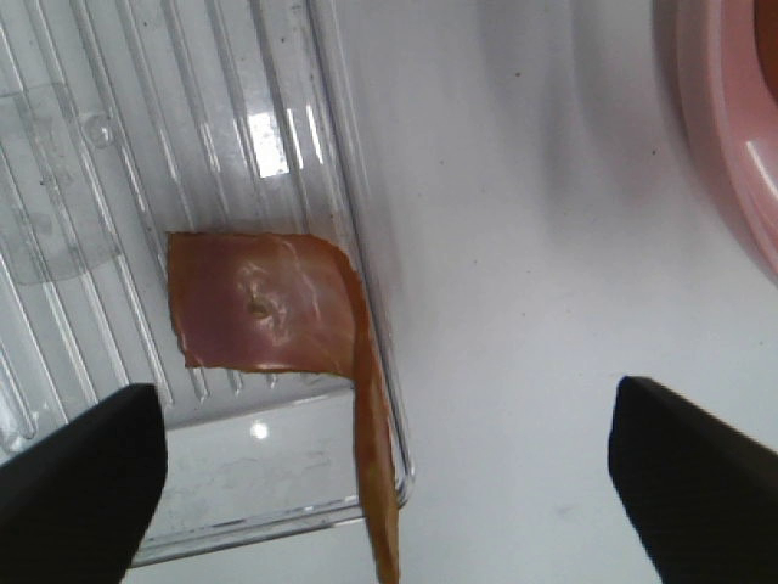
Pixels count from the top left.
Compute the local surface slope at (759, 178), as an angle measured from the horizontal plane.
~14°
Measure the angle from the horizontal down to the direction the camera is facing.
~70°
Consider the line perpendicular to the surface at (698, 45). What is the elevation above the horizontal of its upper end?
~4°
